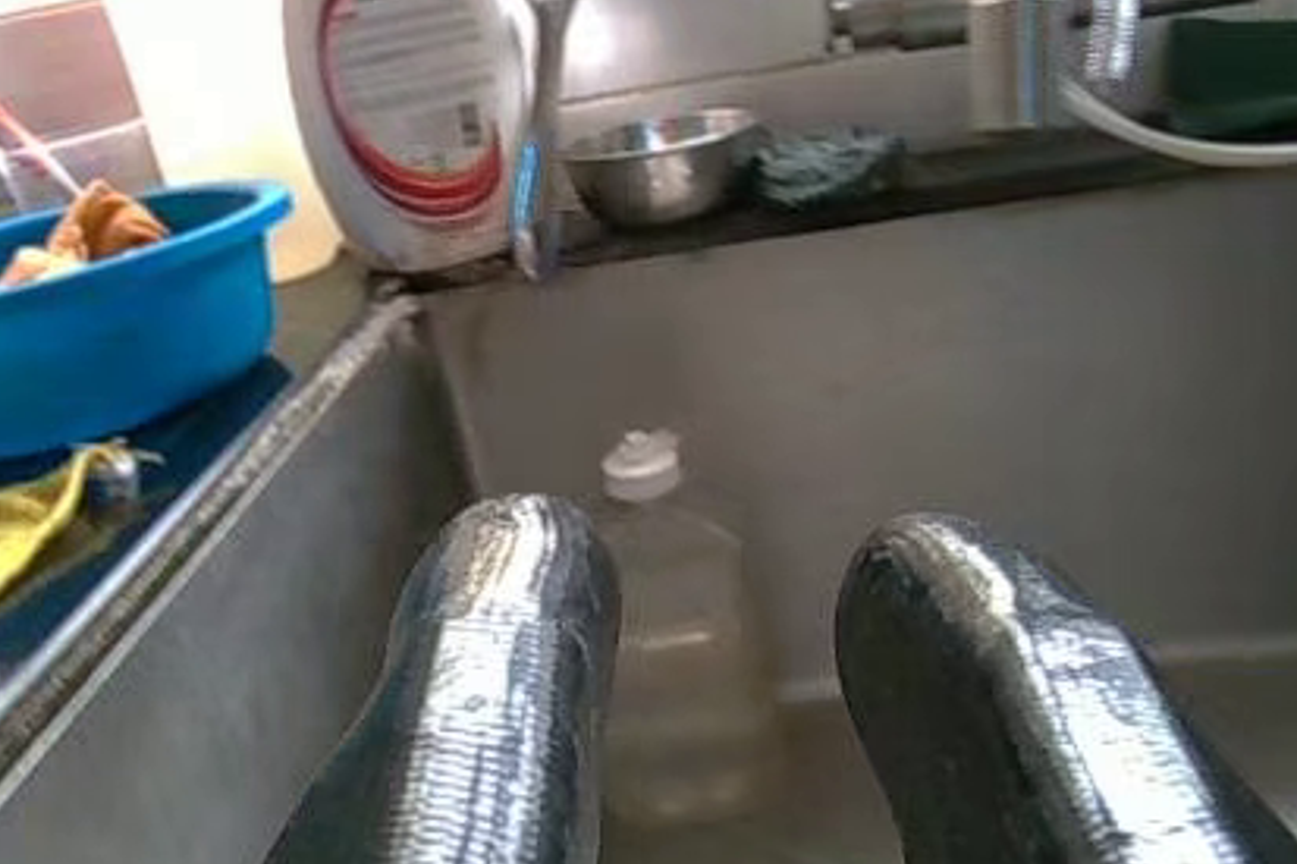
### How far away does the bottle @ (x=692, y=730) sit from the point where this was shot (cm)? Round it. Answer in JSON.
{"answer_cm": 53}

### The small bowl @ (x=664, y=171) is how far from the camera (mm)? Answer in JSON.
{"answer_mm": 501}

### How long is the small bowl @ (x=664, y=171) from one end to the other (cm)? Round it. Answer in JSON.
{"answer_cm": 7}

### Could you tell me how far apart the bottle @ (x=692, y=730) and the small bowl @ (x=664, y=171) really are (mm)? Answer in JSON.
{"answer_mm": 230}

